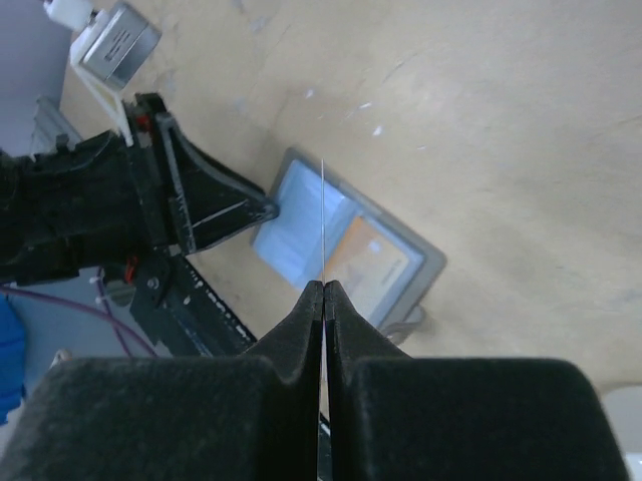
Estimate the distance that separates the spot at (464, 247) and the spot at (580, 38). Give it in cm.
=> That's roughly 13.4cm.
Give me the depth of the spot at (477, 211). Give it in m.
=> 0.256m or so.
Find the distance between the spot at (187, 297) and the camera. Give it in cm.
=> About 44.2cm from the camera.
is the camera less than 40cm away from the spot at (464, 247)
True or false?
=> True
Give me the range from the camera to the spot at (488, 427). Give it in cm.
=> Roughly 3.1cm from the viewpoint.
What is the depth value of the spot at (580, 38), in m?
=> 0.214m from the camera.
